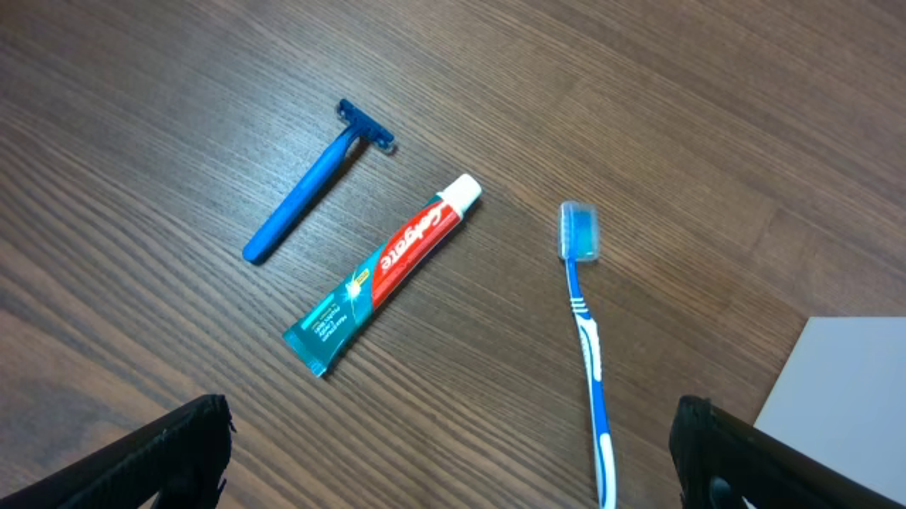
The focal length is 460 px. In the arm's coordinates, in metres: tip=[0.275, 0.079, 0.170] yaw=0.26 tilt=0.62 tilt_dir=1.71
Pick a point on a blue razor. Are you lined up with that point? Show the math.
Blue razor: at (365, 129)
Where the gripper would land, going straight down: (425, 360)
Error right in the image ~ -0.040 m
Error up in the image ~ 0.139 m
Image right, in the arm's axes = (cos(yaw), sin(yaw)) = (cos(0.26), sin(0.26)) = (0.966, 0.257)
Image up, in the arm's axes = (-sin(yaw), cos(yaw)) = (-0.257, 0.966)
Move = error right * image right + error up * image up = -0.040 * (0.966, 0.257) + 0.139 * (-0.257, 0.966) = (-0.074, 0.124) m
Goal = tip + move = (0.275, 0.079) + (-0.074, 0.124) = (0.201, 0.203) m
Length of the move = sqrt((-0.074)**2 + 0.124**2) = 0.144 m
Lined up (within 0.02 m)? 0.144 >= 0.02, so no
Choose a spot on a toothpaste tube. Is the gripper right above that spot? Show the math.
Toothpaste tube: at (326, 330)
Where the gripper would land, going straight down: (425, 360)
Error right in the image ~ -0.057 m
Error up in the image ~ 0.017 m
Image right, in the arm's axes = (cos(yaw), sin(yaw)) = (cos(0.26), sin(0.26)) = (0.966, 0.257)
Image up, in the arm's axes = (-sin(yaw), cos(yaw)) = (-0.257, 0.966)
Move = error right * image right + error up * image up = -0.057 * (0.966, 0.257) + 0.017 * (-0.257, 0.966) = (-0.059, 0.002) m
Goal = tip + move = (0.275, 0.079) + (-0.059, 0.002) = (0.216, 0.081) m
Length of the move = sqrt((-0.059)**2 + 0.002**2) = 0.059 m
Lined up (within 0.02 m)? 0.059 >= 0.02, so no
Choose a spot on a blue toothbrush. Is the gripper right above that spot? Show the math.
Blue toothbrush: at (576, 212)
Where the gripper would land, going straight down: (425, 360)
Error right in the image ~ 0.091 m
Error up in the image ~ 0.091 m
Image right, in the arm's axes = (cos(yaw), sin(yaw)) = (cos(0.26), sin(0.26)) = (0.966, 0.257)
Image up, in the arm's axes = (-sin(yaw), cos(yaw)) = (-0.257, 0.966)
Move = error right * image right + error up * image up = 0.091 * (0.966, 0.257) + 0.091 * (-0.257, 0.966) = (0.065, 0.111) m
Goal = tip + move = (0.275, 0.079) + (0.065, 0.111) = (0.340, 0.190) m
Length of the move = sqrt(0.065**2 + 0.111**2) = 0.129 m
Lined up (within 0.02 m)? 0.129 >= 0.02, so no
